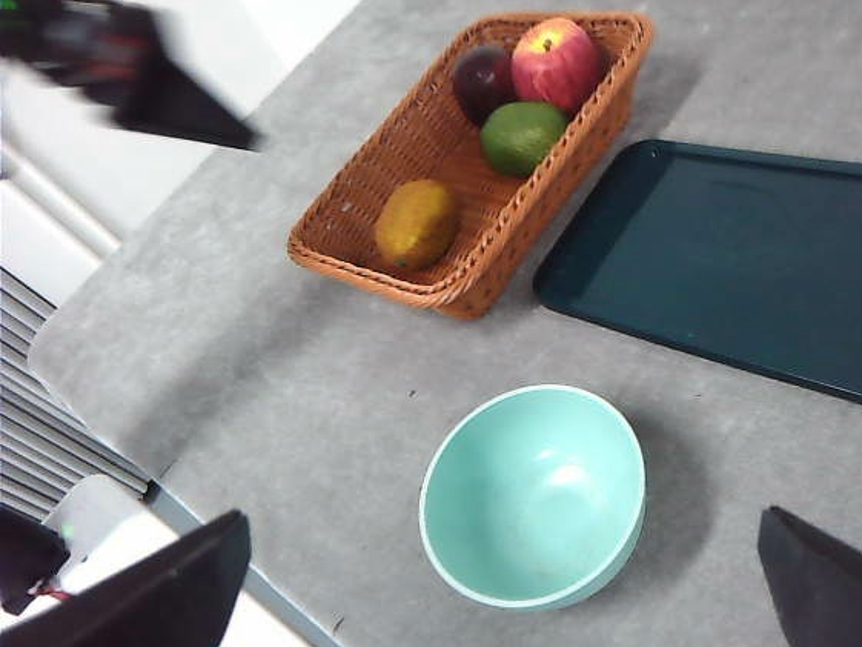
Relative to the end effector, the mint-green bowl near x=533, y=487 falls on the right.
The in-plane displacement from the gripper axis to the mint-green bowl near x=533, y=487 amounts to 1 inch to the right and 6 inches down.
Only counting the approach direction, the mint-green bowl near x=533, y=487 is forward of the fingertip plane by 10 inches.
